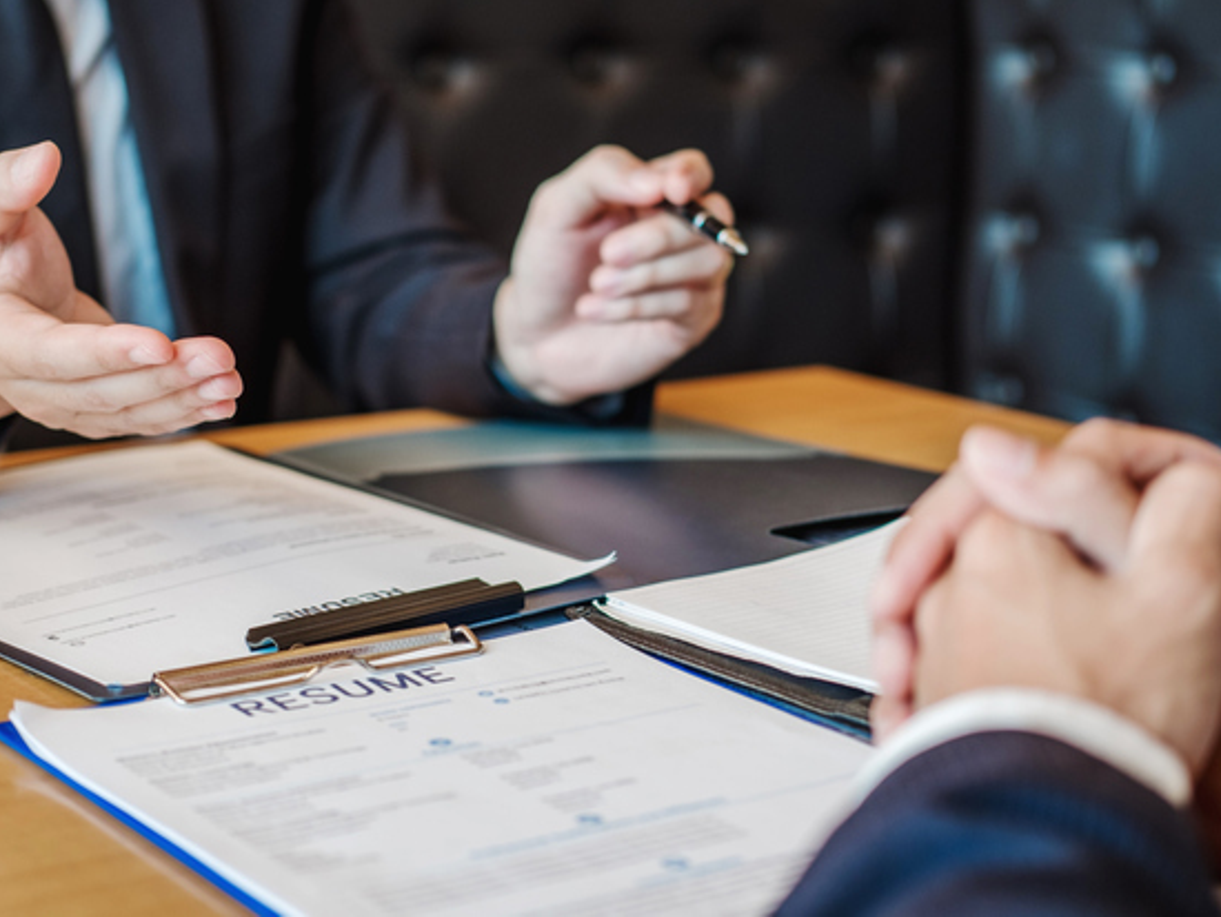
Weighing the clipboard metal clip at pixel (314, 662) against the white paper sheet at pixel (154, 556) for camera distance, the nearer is the clipboard metal clip.
